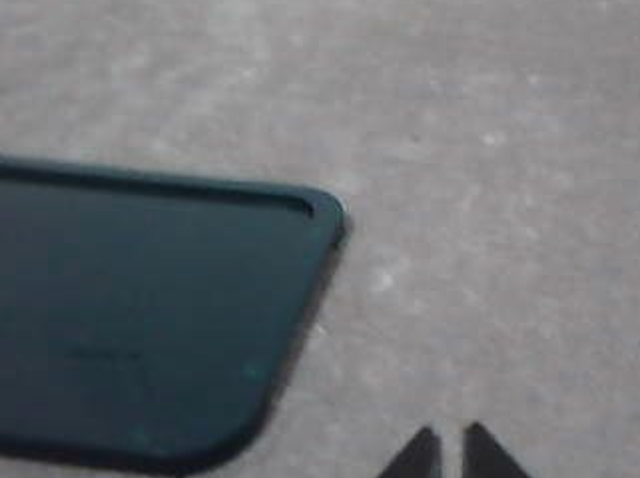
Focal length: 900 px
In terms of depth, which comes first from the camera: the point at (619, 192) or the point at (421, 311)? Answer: point at (421, 311)
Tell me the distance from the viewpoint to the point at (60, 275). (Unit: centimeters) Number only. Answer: 36.0
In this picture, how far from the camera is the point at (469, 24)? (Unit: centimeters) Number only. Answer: 59.7
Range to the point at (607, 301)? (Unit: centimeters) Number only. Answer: 34.0
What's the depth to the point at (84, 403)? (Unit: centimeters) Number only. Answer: 29.9
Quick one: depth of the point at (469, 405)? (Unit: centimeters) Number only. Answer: 29.5
